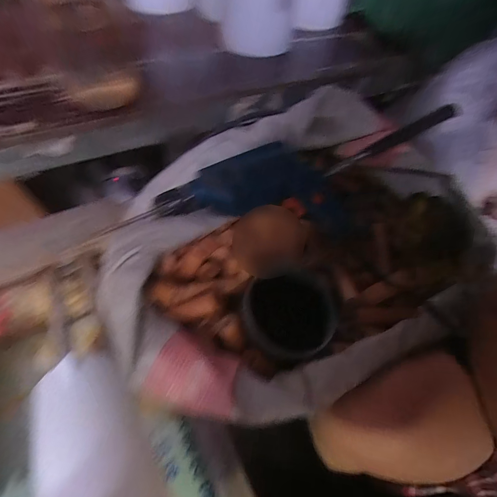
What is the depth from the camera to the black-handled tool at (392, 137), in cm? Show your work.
Edge pixels: (324, 175), (457, 107)
Physical size parallel to the image plane ≈ 24.8 cm
Apparent size = sqrt((457 - 324)^2 + (175 - 107)^2) = 149 px
Focal length ≈ 280 px
Depth = focal length * physical size / apparent size = 280 * 24.8 / 149 = 46.6 cm
